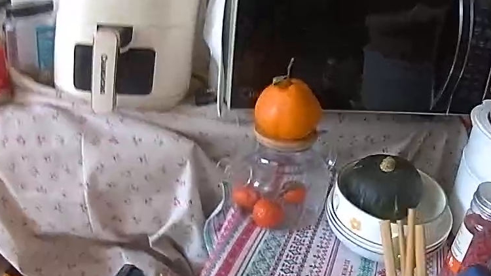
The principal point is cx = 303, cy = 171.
<question>With axes x right, y down, z forward, give the vector in meters that goes from the camera to the dark squash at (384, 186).</question>
<answer>0.096, 0.031, 0.490</answer>
